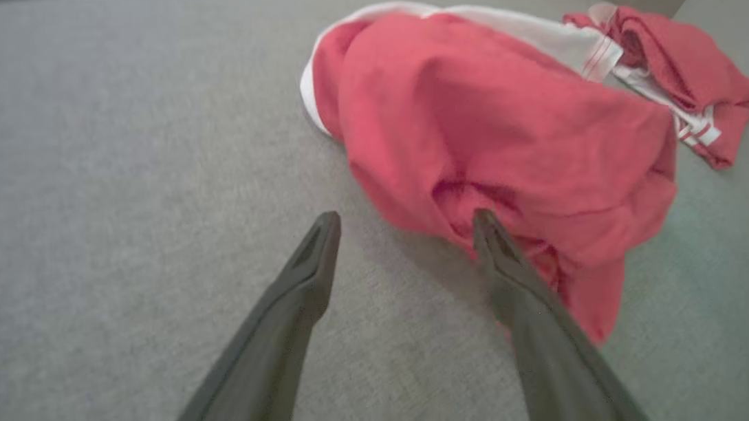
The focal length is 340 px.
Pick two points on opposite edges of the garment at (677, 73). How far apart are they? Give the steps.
True span ≈ 18.5 cm
Endpoints: (598, 4), (743, 130)
Apparent span = √((743 − 598)² + (130 − 4)²) = 192 px
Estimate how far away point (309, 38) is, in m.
0.237
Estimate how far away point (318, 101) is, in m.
0.160
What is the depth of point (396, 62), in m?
0.108
